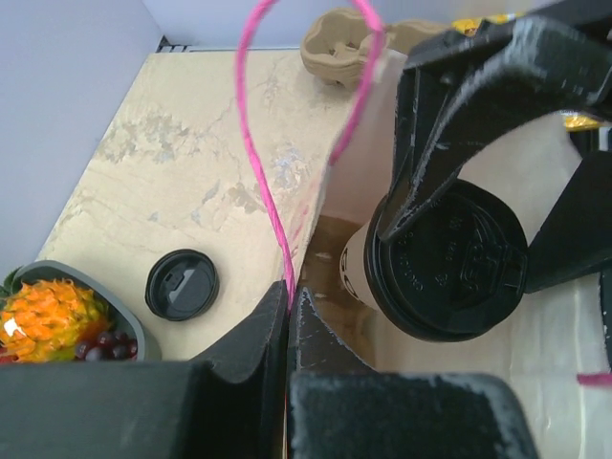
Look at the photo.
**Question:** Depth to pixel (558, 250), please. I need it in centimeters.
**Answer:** About 17.6 cm

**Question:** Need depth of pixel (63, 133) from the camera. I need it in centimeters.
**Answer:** About 58.8 cm

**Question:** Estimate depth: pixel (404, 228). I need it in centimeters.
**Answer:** About 17.1 cm

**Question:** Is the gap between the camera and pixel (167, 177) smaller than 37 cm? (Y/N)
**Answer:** N

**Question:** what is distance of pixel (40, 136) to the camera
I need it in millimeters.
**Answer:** About 556 mm

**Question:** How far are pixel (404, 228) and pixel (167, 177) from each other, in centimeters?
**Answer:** About 49.2 cm

